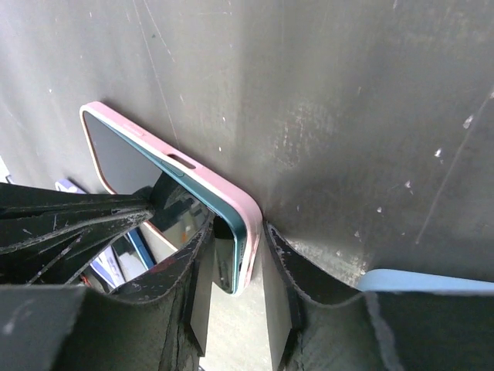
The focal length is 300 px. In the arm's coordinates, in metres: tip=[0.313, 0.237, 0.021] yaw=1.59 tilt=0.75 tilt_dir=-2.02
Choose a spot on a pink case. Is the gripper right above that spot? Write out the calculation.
Pink case: at (232, 195)
Going straight down, the gripper lands at: (239, 229)
Gap right in the picture ≈ -0.005 m
Gap up in the picture ≈ 0.017 m
Picture right, in the arm's axes = (cos(yaw), sin(yaw)) = (cos(1.59), sin(1.59)) = (-0.019, 1.000)
Picture up, in the arm's axes = (-sin(yaw), cos(yaw)) = (-1.000, -0.019)
Move = gap right × picture right + gap up × picture up = -0.005 × (-0.019, 1.000) + 0.017 × (-1.000, -0.019) = (-0.017, -0.005) m
Goal = tip + move = (0.313, 0.237) + (-0.017, -0.005) = (0.296, 0.232) m
Distance to move = √((-0.017)² + (-0.005)²) = 0.018 m
Lined up (within 0.02 m)? 0.018 < 0.02, so yes
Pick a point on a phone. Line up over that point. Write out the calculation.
Phone: at (133, 160)
Going straight down, the gripper lands at: (239, 229)
Gap right in the picture ≈ -0.085 m
Gap up in the picture ≈ 0.011 m
Picture right, in the arm's axes = (cos(yaw), sin(yaw)) = (cos(1.59), sin(1.59)) = (-0.019, 1.000)
Picture up, in the arm's axes = (-sin(yaw), cos(yaw)) = (-1.000, -0.019)
Move = gap right × picture right + gap up × picture up = -0.085 × (-0.019, 1.000) + 0.011 × (-1.000, -0.019) = (-0.009, -0.085) m
Goal = tip + move = (0.313, 0.237) + (-0.009, -0.085) = (0.304, 0.152) m
Distance to move = √((-0.009)² + (-0.085)²) = 0.085 m
Already lined up (within 0.02 m)? 0.085 ≥ 0.02, so no
